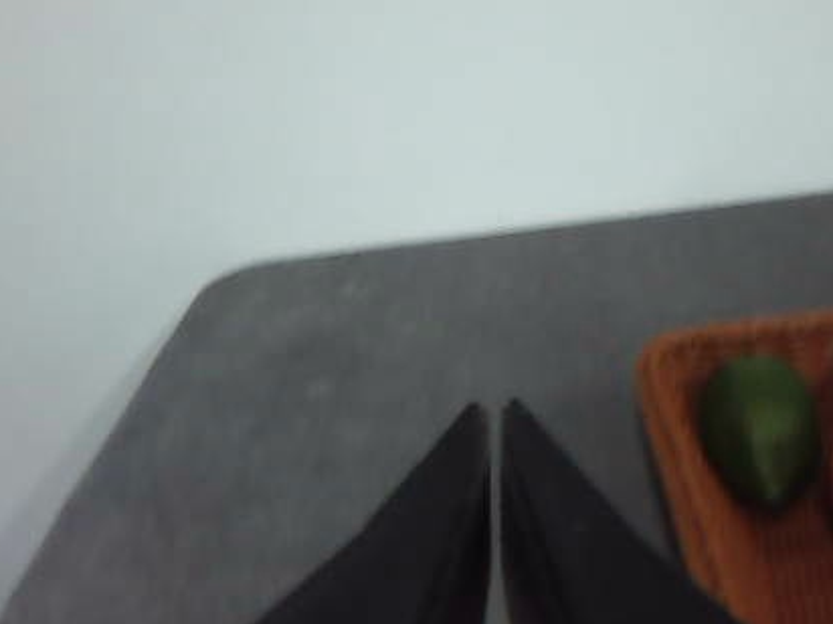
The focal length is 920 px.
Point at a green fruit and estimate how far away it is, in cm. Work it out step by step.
Pixel: (763, 427)
Opposite edges: (750, 355), (766, 508)
Apparent size = √((766 - 750)² + (508 - 355)²) = 154 px
Actual size ≈ 7.3 cm
Depth = focal length × actual size / apparent size = 920 × 7.3 / 154 = 43.6 cm
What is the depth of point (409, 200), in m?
0.770
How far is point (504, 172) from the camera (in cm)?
76.3
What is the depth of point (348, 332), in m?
0.674
